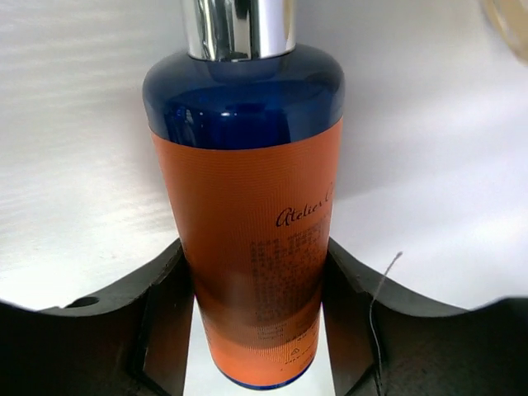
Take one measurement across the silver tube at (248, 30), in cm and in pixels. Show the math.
Physical span: about 2.9 cm
Edges: (186, 30), (294, 30)
Apparent span = 294 - 186 = 108 px
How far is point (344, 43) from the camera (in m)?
0.12
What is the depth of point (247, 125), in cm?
7.4
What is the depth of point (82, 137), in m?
0.12
